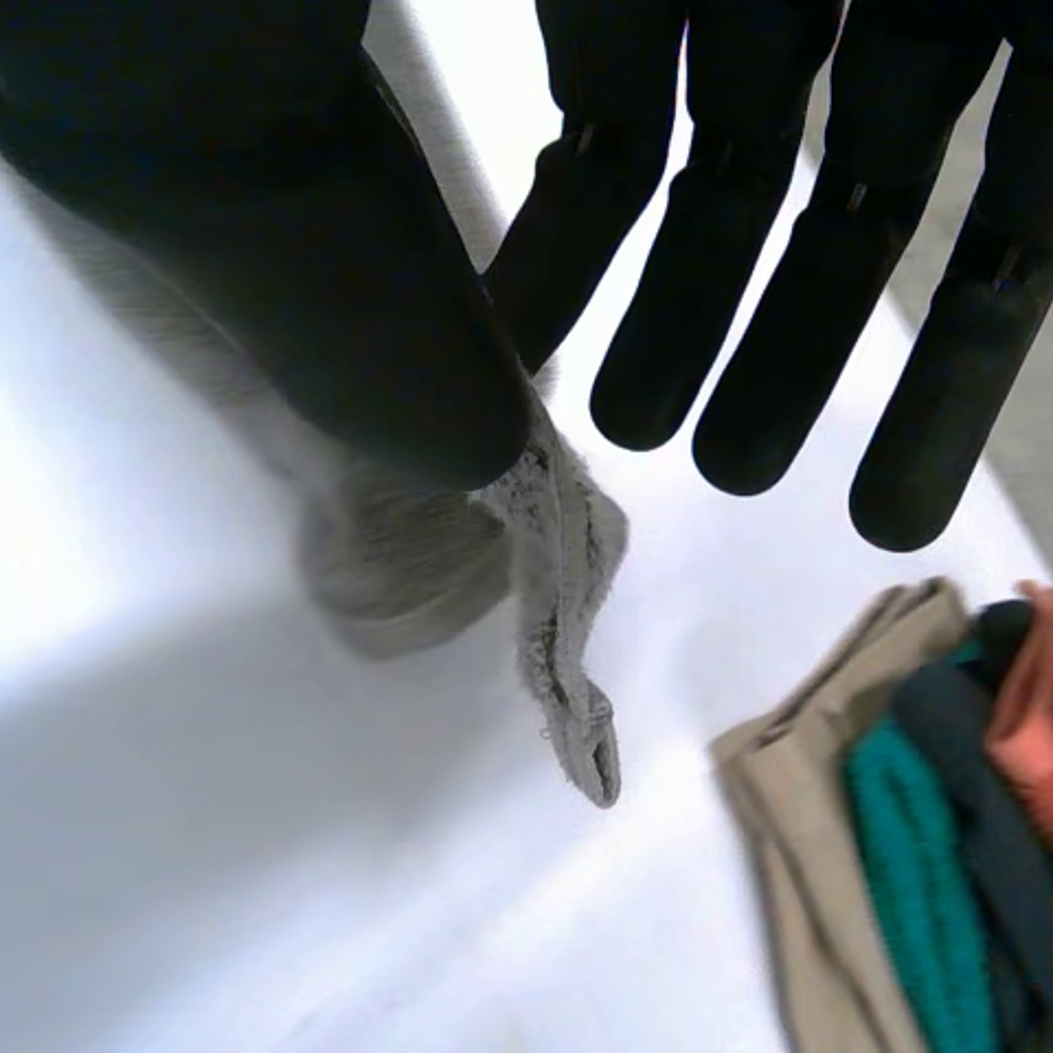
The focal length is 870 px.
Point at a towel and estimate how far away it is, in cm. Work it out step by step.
Pixel: (929, 915)
Edges: (875, 901), (964, 879)
Size in pixels = sqrt((964 - 875)^2 + (901 - 879)^2) = 92 px
Actual size: about 3.4 cm
Depth = focal length * actual size / size in pixels = 870 * 3.4 / 92 = 32.2 cm
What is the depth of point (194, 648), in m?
0.246
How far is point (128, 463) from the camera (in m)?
0.250
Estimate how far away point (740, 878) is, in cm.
34.3
